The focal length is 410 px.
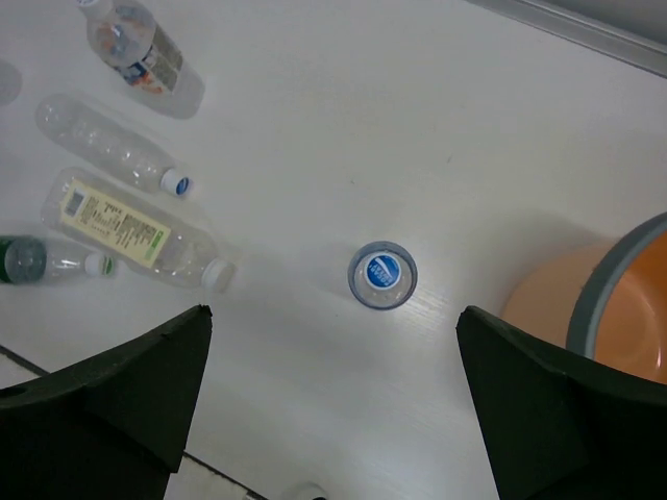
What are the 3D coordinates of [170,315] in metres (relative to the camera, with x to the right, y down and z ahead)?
(-0.223, 0.078, 0.534)

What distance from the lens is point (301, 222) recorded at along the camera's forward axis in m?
0.53

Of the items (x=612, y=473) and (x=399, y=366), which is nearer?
(x=612, y=473)

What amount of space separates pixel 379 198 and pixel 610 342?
1.054 ft

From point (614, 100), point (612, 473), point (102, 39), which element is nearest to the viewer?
point (612, 473)

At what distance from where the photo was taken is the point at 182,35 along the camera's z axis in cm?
57.7

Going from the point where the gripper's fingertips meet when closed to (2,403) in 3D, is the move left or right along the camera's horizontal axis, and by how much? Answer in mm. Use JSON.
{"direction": "left", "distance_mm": 53}

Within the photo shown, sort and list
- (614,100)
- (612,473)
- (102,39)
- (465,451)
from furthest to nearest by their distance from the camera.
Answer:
1. (614,100)
2. (465,451)
3. (102,39)
4. (612,473)

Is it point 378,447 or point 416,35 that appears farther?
point 416,35

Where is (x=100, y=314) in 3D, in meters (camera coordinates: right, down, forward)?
(-0.320, 0.079, 0.541)

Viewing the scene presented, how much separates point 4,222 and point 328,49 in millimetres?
511

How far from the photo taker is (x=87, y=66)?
58.2cm

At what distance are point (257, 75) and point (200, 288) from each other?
29.9 centimetres

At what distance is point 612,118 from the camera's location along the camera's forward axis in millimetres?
520

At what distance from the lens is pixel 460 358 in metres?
0.50

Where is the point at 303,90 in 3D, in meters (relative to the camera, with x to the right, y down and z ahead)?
(-0.051, -0.224, 0.554)

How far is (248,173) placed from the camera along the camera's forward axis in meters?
0.55

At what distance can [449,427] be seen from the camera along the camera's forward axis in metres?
0.49

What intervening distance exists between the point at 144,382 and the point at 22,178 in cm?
63.7

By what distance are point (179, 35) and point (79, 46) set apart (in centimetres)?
15.0

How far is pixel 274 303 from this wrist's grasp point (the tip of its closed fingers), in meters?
0.39

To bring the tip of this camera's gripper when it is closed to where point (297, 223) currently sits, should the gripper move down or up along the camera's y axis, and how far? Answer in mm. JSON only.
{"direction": "up", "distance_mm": 63}

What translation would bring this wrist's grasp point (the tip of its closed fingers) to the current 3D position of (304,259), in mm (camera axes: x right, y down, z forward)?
(-44, -15, 379)

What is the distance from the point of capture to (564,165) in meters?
0.52

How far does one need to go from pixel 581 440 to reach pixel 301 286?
46.0 centimetres

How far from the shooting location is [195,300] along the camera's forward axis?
53.3cm

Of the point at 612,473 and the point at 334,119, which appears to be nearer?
the point at 612,473
